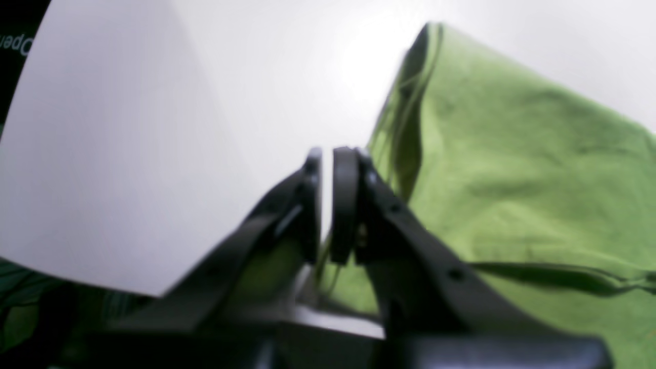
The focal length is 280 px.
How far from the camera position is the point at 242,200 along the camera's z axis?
0.151 m

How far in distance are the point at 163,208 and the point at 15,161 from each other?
0.268 feet

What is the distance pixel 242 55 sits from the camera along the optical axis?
158mm

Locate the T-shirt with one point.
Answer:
[512,180]

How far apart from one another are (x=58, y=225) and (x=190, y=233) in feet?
0.222

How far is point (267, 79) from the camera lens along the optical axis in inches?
6.23

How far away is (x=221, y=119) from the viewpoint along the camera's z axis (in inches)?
6.06

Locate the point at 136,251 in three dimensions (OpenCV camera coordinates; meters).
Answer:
(-0.103, 0.033, 0.144)

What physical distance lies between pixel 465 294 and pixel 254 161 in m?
0.125

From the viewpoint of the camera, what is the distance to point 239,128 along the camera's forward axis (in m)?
0.154

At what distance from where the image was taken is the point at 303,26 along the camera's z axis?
16.3cm

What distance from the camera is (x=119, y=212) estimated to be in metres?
0.145

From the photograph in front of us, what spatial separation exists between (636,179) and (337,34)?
19.4 cm

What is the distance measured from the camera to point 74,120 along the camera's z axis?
0.148 m

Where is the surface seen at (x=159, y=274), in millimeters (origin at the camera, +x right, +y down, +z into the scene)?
(-90, 45, 143)
